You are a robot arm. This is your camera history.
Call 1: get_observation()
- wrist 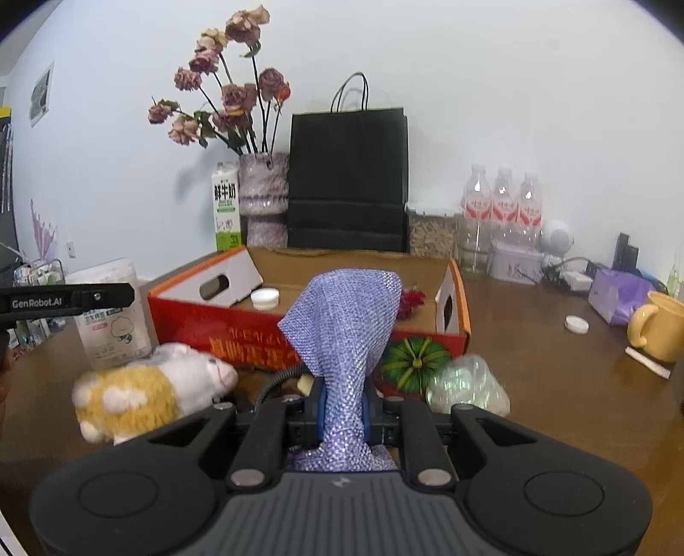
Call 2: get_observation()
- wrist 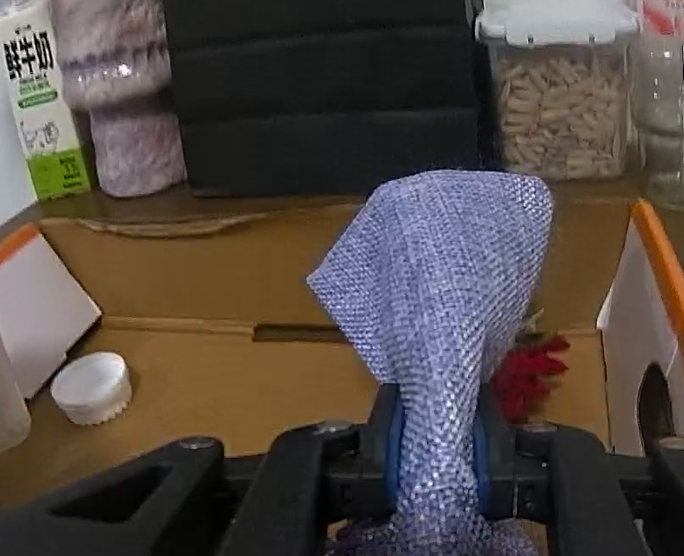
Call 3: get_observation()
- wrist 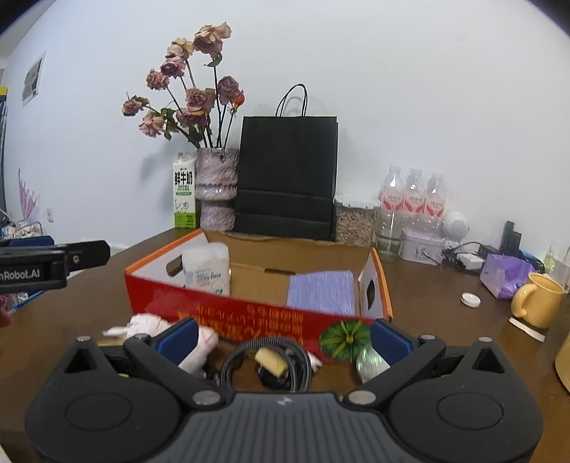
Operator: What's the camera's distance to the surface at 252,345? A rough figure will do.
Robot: around 26 centimetres
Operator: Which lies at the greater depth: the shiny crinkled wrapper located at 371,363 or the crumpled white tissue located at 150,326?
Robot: the crumpled white tissue
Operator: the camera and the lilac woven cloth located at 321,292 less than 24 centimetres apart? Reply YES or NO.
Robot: NO
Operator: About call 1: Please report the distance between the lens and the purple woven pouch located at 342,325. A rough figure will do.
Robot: around 14 centimetres
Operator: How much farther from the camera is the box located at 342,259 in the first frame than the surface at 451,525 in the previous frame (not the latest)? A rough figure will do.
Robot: 38 centimetres
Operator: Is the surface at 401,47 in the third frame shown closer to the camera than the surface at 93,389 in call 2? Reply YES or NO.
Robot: NO
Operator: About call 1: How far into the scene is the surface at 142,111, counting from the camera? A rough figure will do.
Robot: around 79 centimetres
